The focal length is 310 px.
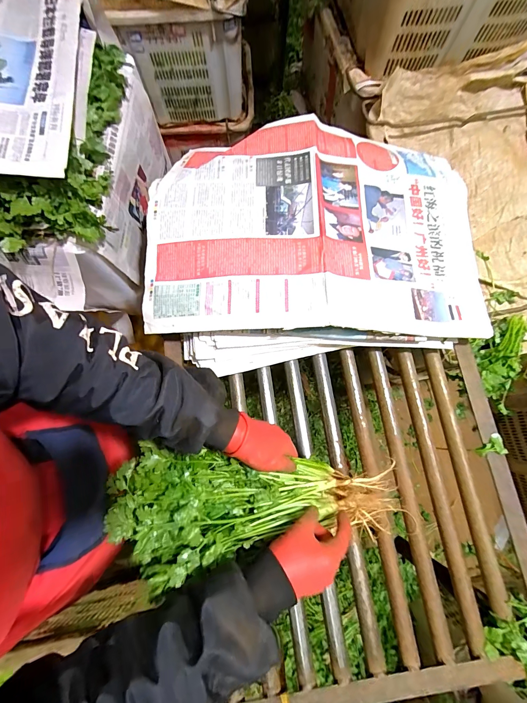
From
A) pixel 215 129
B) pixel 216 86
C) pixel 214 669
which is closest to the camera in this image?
pixel 214 669

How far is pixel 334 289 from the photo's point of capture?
1.433 ft

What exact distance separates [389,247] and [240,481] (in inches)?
16.65

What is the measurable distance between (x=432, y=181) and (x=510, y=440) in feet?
3.488

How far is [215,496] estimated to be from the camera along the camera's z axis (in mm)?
396

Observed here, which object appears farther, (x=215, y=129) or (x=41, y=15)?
(x=215, y=129)

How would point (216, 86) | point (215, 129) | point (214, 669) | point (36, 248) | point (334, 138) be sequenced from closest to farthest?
point (214, 669) < point (36, 248) < point (334, 138) < point (216, 86) < point (215, 129)

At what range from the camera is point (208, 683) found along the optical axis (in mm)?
273

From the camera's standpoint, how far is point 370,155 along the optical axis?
54.4 centimetres

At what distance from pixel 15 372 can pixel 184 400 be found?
146mm

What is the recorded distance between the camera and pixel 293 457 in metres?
0.432

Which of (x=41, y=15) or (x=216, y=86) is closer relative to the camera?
(x=41, y=15)

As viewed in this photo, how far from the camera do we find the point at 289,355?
499 millimetres

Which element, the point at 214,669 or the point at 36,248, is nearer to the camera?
the point at 214,669

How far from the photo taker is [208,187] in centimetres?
50.5

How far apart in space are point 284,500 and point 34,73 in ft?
2.396

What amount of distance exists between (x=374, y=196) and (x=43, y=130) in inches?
19.86

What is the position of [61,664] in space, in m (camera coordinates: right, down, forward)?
(-0.183, 0.284, 0.278)

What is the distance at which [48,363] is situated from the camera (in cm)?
28.4

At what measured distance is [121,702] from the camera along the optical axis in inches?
10.09

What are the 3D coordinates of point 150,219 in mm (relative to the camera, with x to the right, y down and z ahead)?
(-182, -212, 493)

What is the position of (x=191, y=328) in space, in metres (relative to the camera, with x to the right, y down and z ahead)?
(-0.105, -0.034, 0.451)

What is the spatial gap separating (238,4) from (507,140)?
2.772 ft
